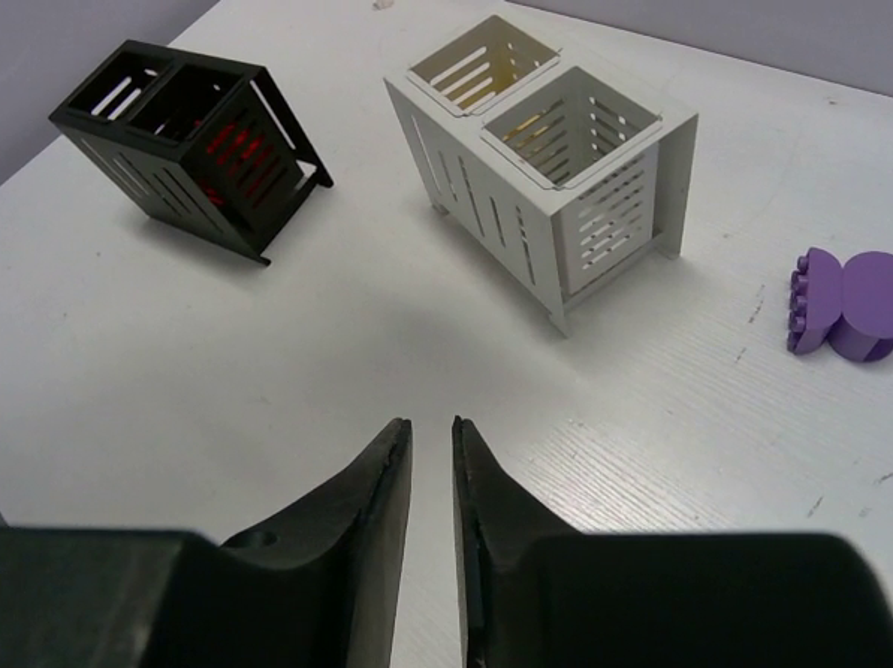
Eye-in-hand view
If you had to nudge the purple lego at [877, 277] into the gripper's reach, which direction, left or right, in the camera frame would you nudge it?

Left.

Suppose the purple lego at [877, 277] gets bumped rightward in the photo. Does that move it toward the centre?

No.

